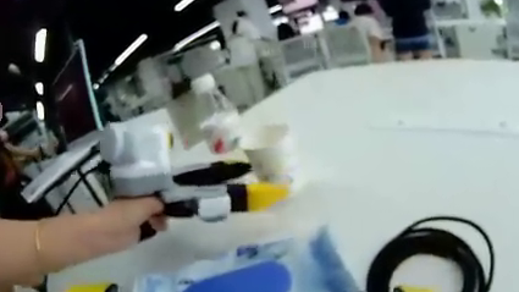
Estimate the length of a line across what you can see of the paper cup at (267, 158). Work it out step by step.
Real span ≈ 5.8 cm
Opposite edges: (250, 163), (295, 151)
Apparent span = √((295 - 250)² + (163 - 151)²) = 47 px
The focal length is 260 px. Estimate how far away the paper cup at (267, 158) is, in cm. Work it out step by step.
Distance = focal length × real span / apparent span = 260 × 5.8 / 47 = 32.1 cm
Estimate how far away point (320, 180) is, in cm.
34.5
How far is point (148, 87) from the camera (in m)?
4.64
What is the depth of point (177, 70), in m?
4.69
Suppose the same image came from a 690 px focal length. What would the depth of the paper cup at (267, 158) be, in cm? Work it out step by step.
Distance = focal length × real span / apparent span = 690 × 5.8 / 47 = 85.1 cm
